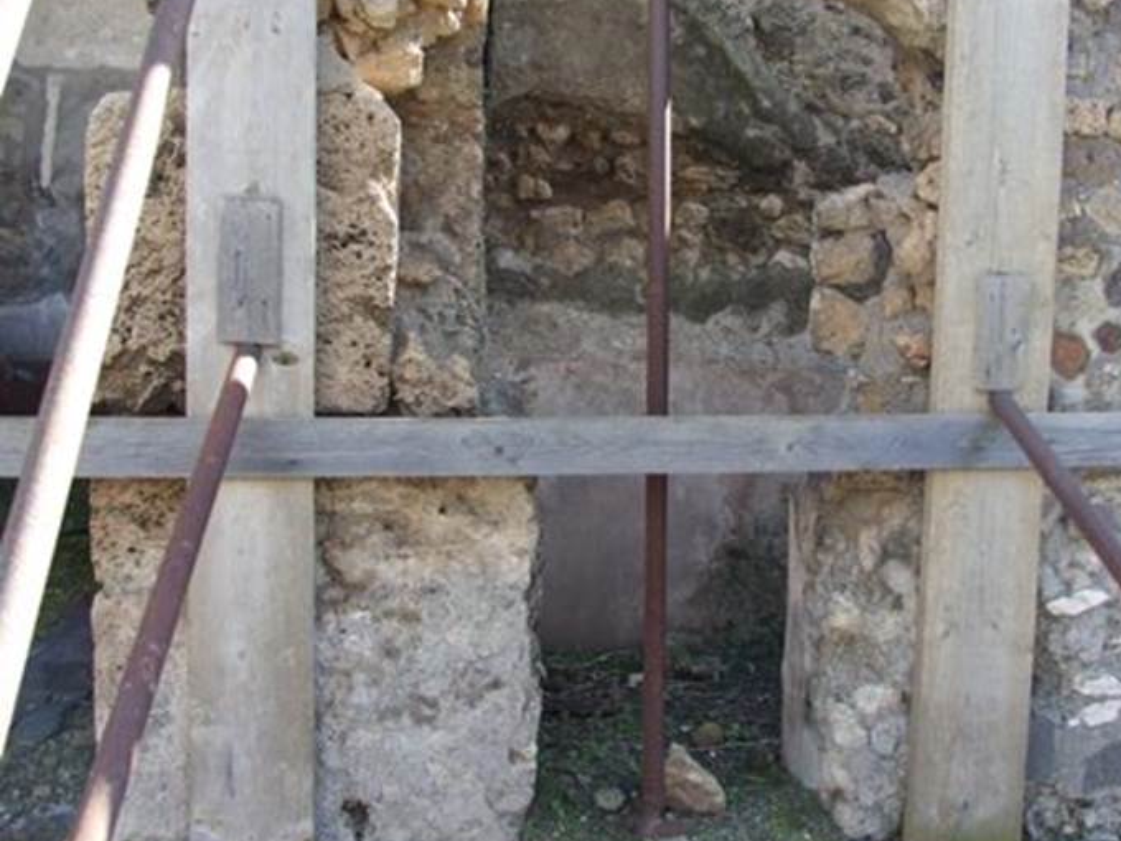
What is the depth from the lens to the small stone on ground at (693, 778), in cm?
342.8
